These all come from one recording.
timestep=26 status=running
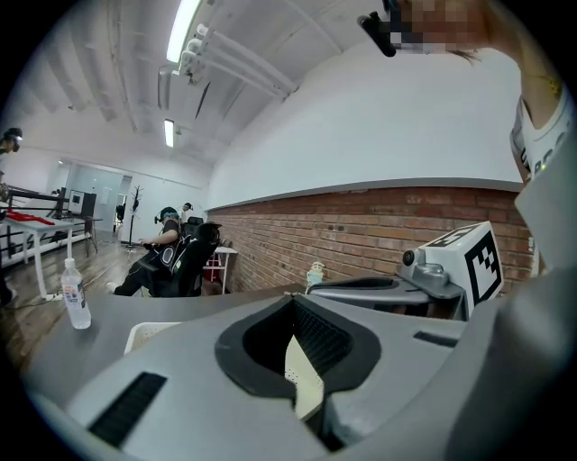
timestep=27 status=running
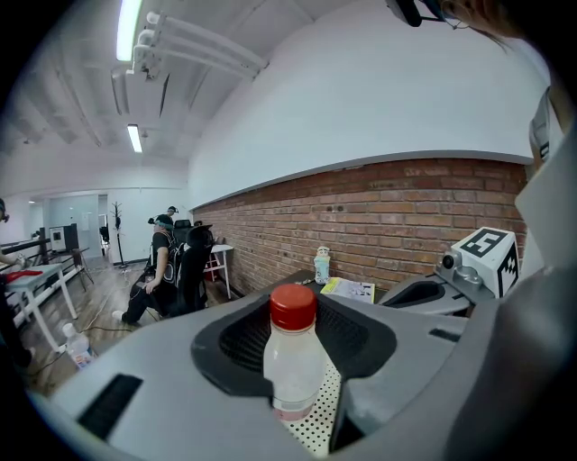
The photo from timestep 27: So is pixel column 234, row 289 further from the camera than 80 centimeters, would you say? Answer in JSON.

{"result": true}

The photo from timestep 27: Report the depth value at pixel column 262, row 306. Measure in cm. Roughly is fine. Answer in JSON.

{"result_cm": 9}

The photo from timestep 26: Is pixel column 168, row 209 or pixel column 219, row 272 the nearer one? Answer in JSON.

{"result": "pixel column 168, row 209"}

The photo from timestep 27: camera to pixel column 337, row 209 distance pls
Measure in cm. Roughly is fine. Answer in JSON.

{"result_cm": 80}

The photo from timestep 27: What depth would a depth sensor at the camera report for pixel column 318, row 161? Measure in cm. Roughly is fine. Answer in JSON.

{"result_cm": 71}

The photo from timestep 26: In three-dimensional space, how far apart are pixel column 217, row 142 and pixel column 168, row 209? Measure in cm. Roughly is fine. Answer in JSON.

{"result_cm": 274}

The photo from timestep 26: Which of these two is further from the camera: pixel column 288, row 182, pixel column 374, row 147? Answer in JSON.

{"result": "pixel column 288, row 182"}

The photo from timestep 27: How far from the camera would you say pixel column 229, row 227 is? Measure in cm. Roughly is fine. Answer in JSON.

{"result_cm": 182}

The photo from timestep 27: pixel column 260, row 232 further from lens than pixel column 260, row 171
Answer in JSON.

{"result": true}

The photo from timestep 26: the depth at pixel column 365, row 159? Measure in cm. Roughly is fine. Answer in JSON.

{"result_cm": 62}

